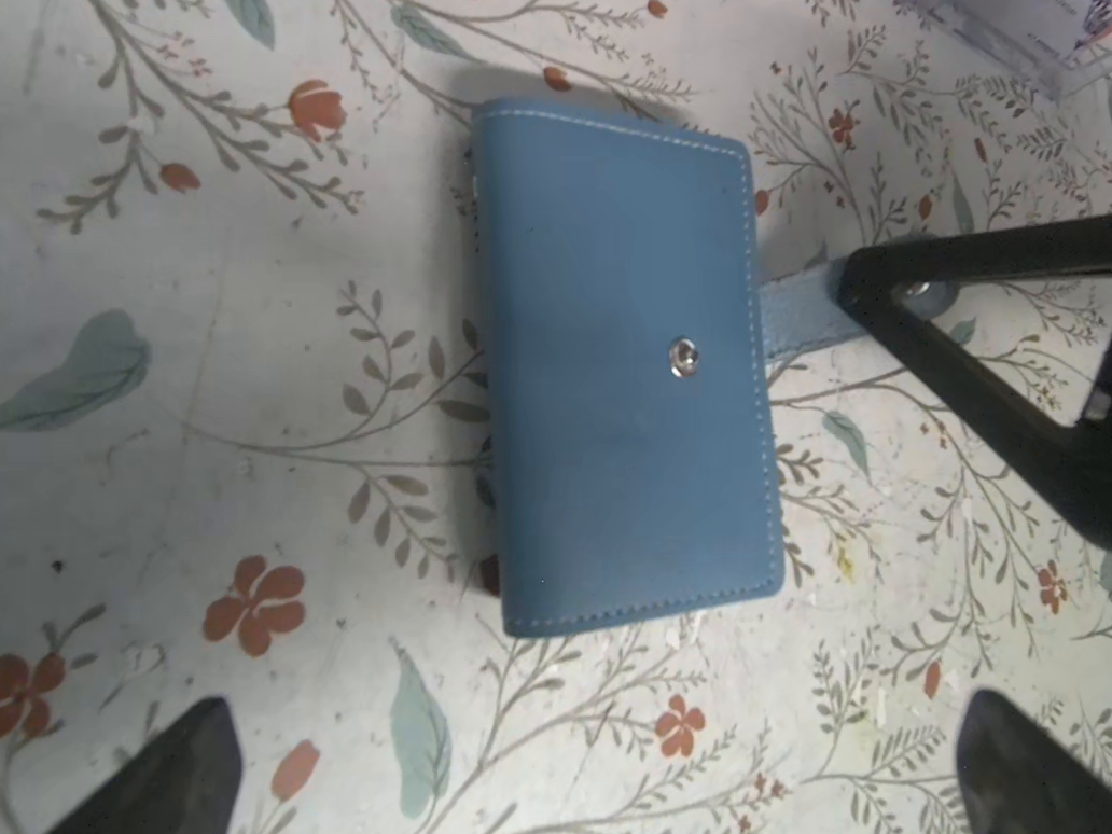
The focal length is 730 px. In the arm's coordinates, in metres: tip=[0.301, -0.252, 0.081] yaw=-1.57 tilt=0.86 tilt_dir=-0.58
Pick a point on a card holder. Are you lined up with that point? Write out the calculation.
Card holder: at (624, 366)
Going straight down, the gripper lands at: (412, 651)
Error right in the picture ≈ 0.036 m
Error up in the picture ≈ 0.054 m
Picture right, in the arm's axes = (cos(yaw), sin(yaw)) = (cos(-1.57), sin(-1.57)) = (0.001, -1.000)
Picture up, in the arm's axes = (-sin(yaw), cos(yaw)) = (1.000, 0.001)
Move = error right × picture right + error up × picture up = 0.036 × (0.001, -1.000) + 0.054 × (1.000, 0.001) = (0.054, -0.036) m
New position = tip + move = (0.301, -0.252) + (0.054, -0.036) = (0.355, -0.288) m
Distance to move = √(0.054² + (-0.036)²) = 0.065 m
Lined up (within 0.02 m)? 0.065 ≥ 0.02, so no
